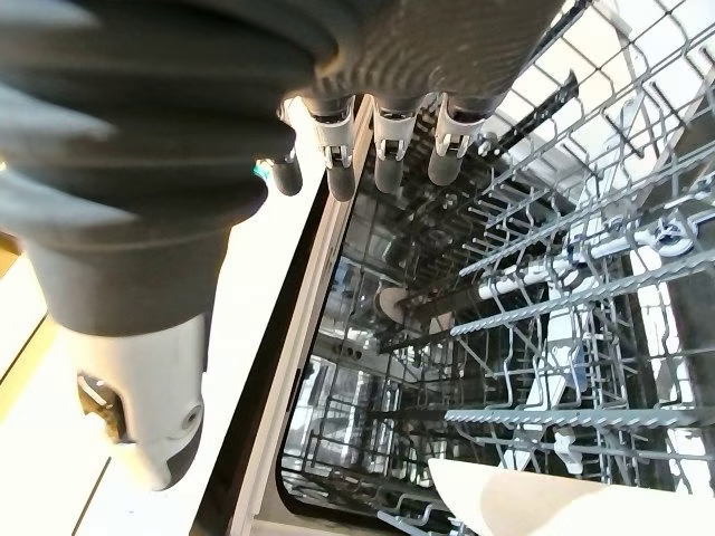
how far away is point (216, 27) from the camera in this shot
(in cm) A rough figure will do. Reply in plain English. It's 4 centimeters away.
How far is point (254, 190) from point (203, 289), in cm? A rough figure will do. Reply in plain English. I get 2 centimeters.
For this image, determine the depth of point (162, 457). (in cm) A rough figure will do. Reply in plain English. Its depth is about 8 centimeters.
